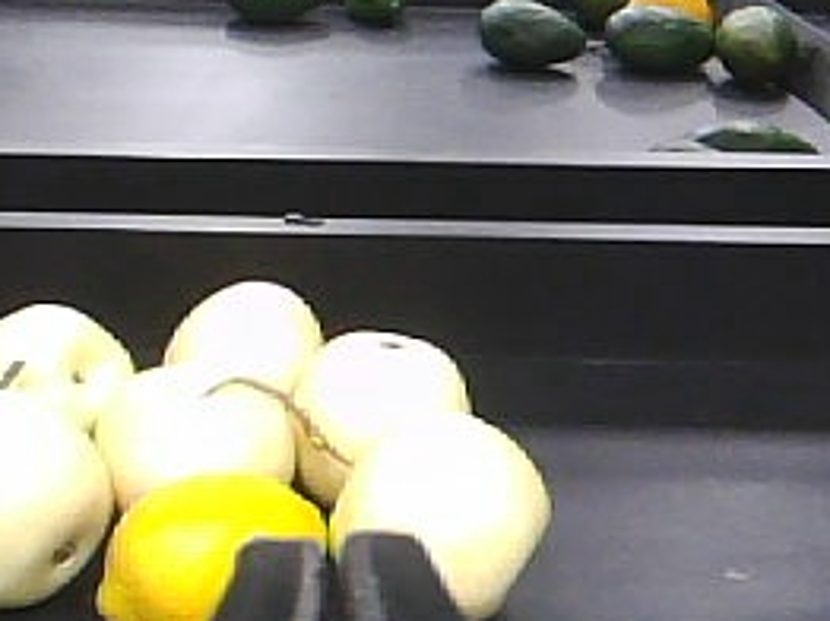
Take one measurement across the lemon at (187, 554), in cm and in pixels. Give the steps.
Physical size ~ 8.0 cm
Edge pixels: (108, 619), (278, 481)
Size in the image = sqrt((278 - 108)**2 + (619 - 481)**2) = 219 px
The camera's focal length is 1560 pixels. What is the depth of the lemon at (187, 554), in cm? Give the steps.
Distance = focal length * physical size / size in the image = 1560 * 8.0 / 219 = 57.0 cm
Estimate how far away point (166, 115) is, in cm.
119.9
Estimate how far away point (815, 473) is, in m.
0.724
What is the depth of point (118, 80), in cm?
128.9
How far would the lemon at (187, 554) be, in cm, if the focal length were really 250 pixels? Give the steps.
Distance = focal length * physical size / size in the image = 250 * 8.0 / 219 = 9.1 cm
